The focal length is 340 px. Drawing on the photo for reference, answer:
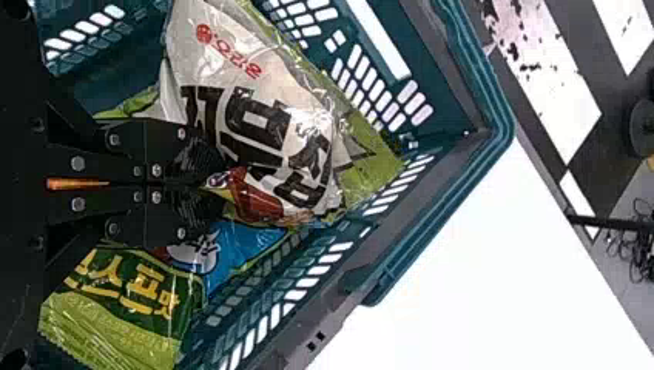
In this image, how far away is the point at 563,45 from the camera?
161.9 centimetres

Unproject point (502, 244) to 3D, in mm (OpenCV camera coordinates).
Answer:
(210, 73, 400)

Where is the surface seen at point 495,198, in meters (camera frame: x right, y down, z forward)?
(0.200, 0.017, 0.395)

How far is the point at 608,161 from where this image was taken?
178.7cm

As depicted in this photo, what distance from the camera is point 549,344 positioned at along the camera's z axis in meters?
0.438

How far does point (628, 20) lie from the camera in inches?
72.36

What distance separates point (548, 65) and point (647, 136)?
84.2 cm

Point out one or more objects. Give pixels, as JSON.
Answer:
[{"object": "white snack bag", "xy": [250, 108]}, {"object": "green bag", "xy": [124, 309]}, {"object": "blue bag", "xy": [239, 250]}]

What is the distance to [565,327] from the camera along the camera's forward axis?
1.477ft

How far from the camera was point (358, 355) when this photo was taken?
0.325 m

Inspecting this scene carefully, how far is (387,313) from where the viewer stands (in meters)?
0.338

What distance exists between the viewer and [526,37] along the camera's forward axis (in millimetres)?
1512

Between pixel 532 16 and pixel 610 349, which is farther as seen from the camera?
pixel 532 16

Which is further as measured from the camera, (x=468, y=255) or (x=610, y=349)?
(x=610, y=349)

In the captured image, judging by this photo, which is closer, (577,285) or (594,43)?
(577,285)

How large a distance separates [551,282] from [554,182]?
1.431 meters

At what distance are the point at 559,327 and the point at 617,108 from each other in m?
1.967

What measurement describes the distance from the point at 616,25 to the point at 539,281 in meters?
2.113
